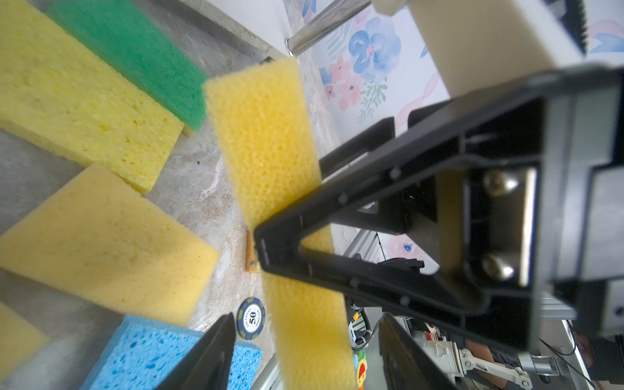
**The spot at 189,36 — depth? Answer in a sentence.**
I'd say 0.268 metres.

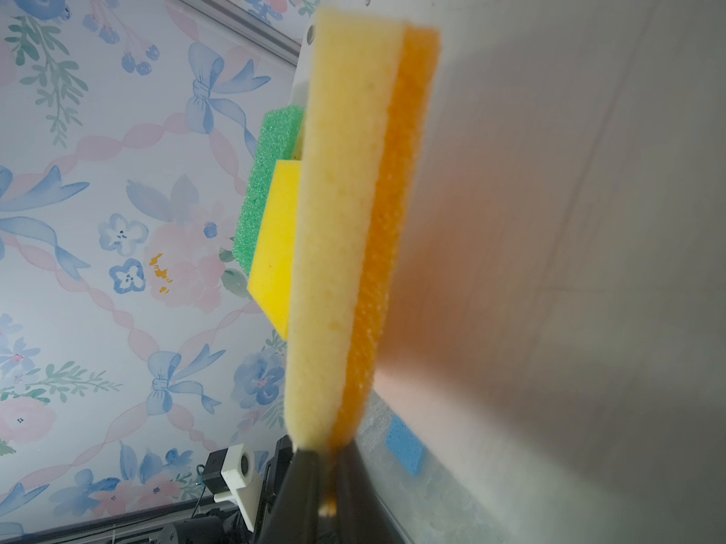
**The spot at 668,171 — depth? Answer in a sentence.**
I'd say 0.074 metres.

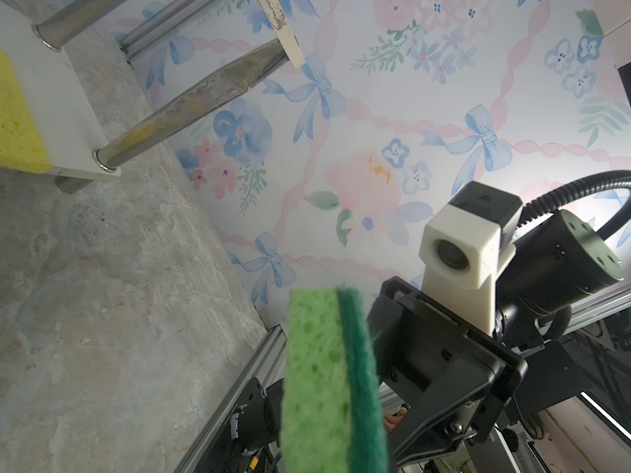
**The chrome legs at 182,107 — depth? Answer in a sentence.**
I'd say 0.375 metres.

